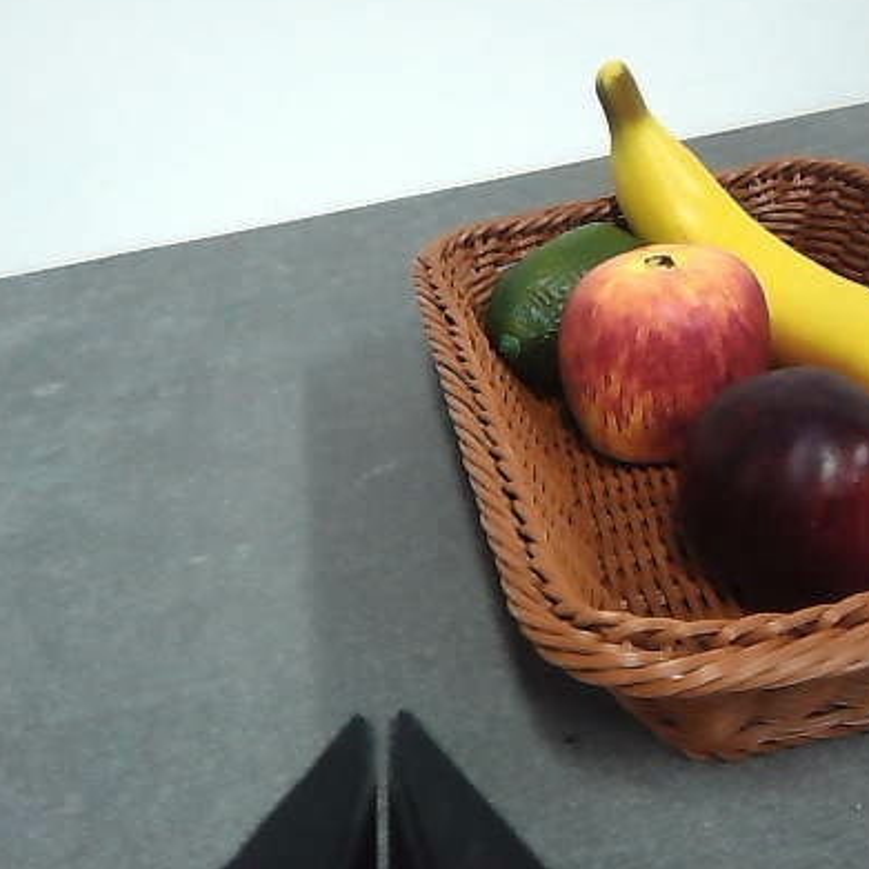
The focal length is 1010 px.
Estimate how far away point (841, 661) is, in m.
0.203
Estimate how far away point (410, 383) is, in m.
0.464
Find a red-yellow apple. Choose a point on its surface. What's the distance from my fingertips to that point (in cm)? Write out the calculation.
Where the fingertips would meet: at (391, 743), depth ~ 12.3 cm
Red-yellow apple: at (665, 323), depth ~ 31.5 cm
Forward = object depth - fingertip depth = 31.5 - 12.3 = 19.2 cm
Right of the fingertips ~ 8.7 cm
Down from the fingertips ~ -8.5 cm
Straight-line distance = sqrt(forward**2 + right**2 + down**2) = sqrt(19.2**2 + 8.7**2 + (-8.5)**2) = 22.7 cm
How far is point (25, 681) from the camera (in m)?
0.331
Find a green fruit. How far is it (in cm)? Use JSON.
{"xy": [532, 290], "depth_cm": 38.3}
